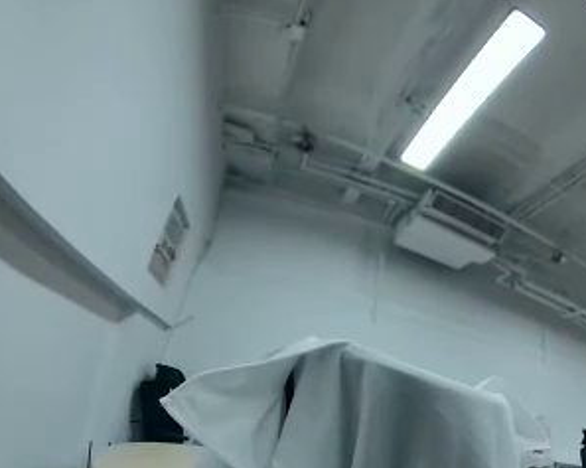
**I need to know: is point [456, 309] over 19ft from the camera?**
No.

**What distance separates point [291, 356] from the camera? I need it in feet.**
0.7ft.

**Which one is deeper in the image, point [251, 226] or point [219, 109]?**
Point [251, 226].

